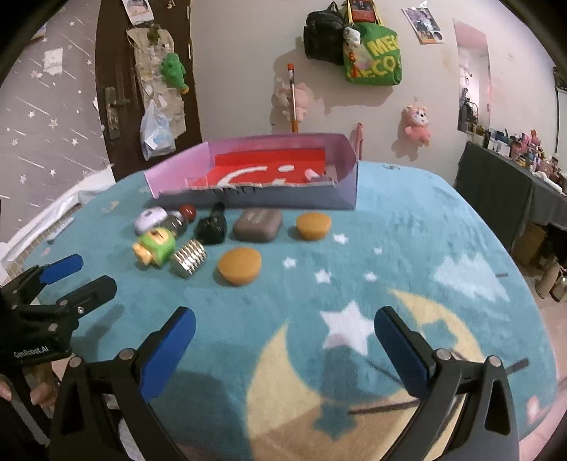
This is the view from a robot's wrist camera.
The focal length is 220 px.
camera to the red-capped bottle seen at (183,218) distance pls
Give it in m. 0.239 meters
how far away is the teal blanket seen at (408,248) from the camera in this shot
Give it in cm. 19.2 centimeters
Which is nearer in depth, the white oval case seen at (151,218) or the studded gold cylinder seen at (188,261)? The studded gold cylinder
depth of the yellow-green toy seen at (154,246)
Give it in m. 0.186 meters
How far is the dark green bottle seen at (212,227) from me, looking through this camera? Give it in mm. 217 millimeters
